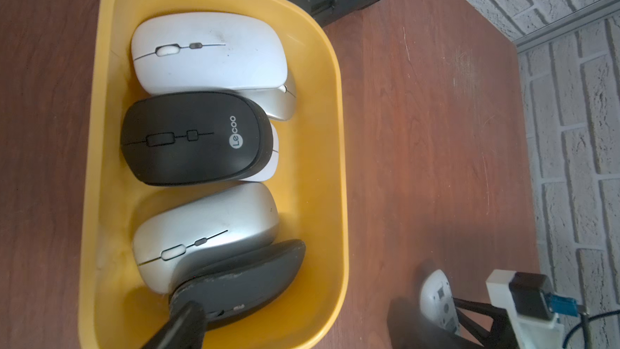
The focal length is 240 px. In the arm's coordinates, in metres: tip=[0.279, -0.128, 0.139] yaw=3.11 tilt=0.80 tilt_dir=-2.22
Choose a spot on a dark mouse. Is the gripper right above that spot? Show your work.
Dark mouse: at (248, 281)
Spot straight below the gripper: (241, 268)
Error right in the picture ≈ 0.006 m
Error up in the picture ≈ -0.009 m
Picture right, in the arm's axes = (cos(yaw), sin(yaw)) = (cos(3.11), sin(3.11)) = (-1.000, 0.032)
Picture up, in the arm's axes = (-sin(yaw), cos(yaw)) = (-0.032, -1.000)
Move = error right * picture right + error up * picture up = 0.006 * (-1.000, 0.032) + (-0.009) * (-0.032, -1.000) = (-0.006, 0.009) m
New position = tip + move = (0.279, -0.128) + (-0.006, 0.009) = (0.273, -0.119) m
Length of the move = sqrt((-0.006)^2 + 0.009^2) = 0.011 m
Lined up (within 0.02 m)? 0.011 < 0.02, so yes
